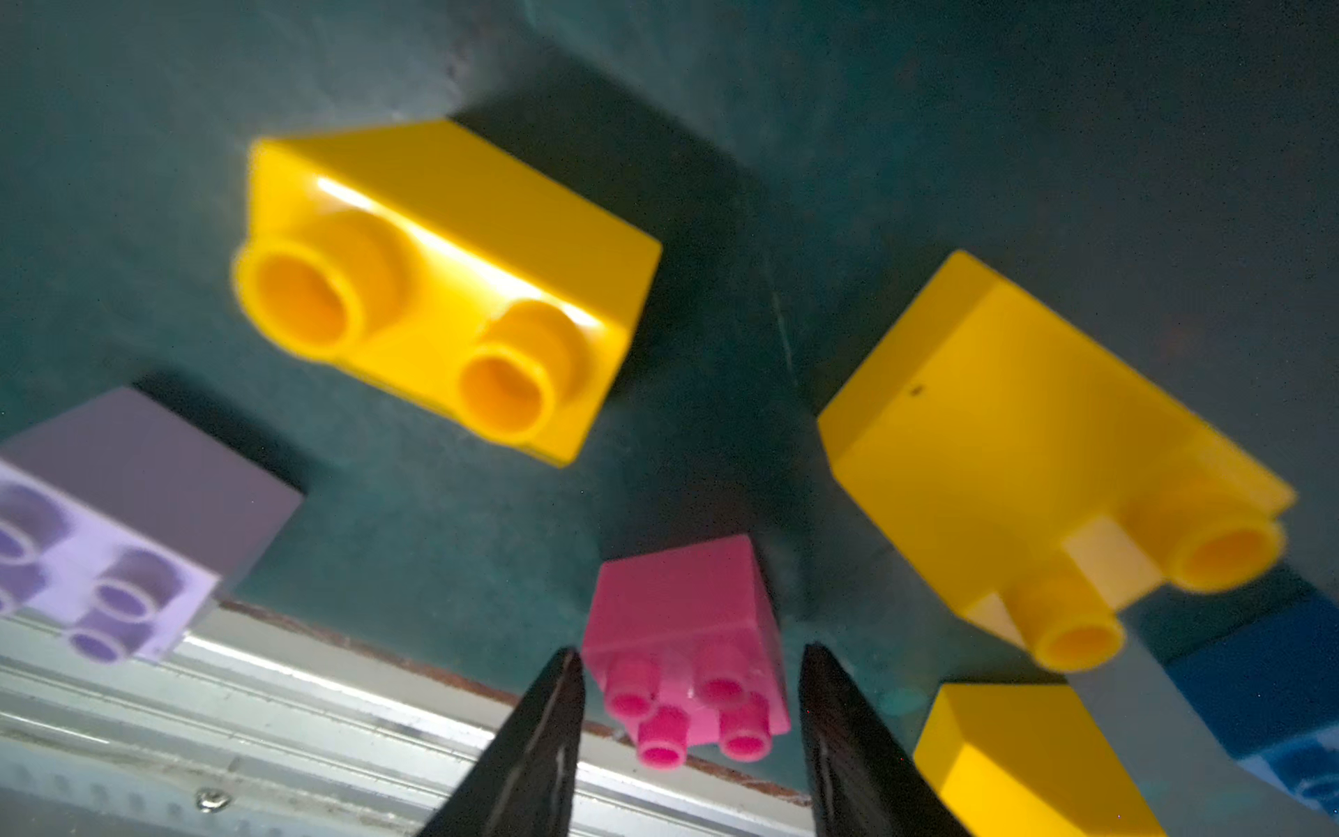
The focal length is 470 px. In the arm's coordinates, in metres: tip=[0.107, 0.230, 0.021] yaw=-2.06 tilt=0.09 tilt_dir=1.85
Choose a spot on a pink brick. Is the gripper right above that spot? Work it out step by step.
Pink brick: at (674, 602)
Going straight down, the gripper lands at: (681, 680)
Offset right in the picture ≈ -0.001 m
Offset up in the picture ≈ 0.022 m
Picture right, in the arm's axes = (cos(yaw), sin(yaw)) = (cos(-2.06), sin(-2.06)) = (-0.470, -0.883)
Picture up, in the arm's axes = (-sin(yaw), cos(yaw)) = (0.883, -0.470)
Move = offset right · picture right + offset up · picture up = -0.001 · (-0.470, -0.883) + 0.022 · (0.883, -0.470) = (0.020, -0.009) m
New position = tip + move = (0.107, 0.230) + (0.020, -0.009) = (0.127, 0.221) m
Distance to move = √(0.020² + (-0.009)²) = 0.022 m
Lined up (within 0.02 m)? 0.022 ≥ 0.02, so no
